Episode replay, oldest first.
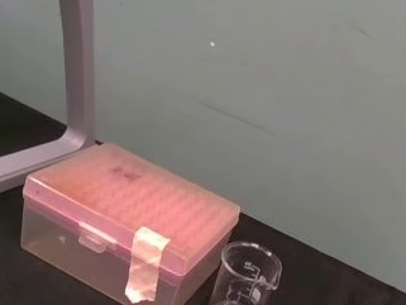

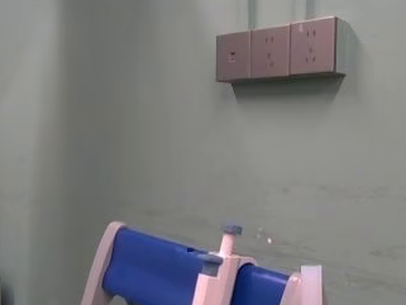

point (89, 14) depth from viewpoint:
52.1 inches.
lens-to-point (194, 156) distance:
40.5 inches.
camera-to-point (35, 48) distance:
60.3 inches.
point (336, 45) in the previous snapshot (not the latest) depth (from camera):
24.9 inches.
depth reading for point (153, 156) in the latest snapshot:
44.3 inches.
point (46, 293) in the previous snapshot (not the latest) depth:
12.3 inches.
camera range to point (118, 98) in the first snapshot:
31.9 inches.
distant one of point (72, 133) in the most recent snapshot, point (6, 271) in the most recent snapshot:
Point (6, 271) in the most recent snapshot.
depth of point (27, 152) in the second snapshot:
61.6 inches.
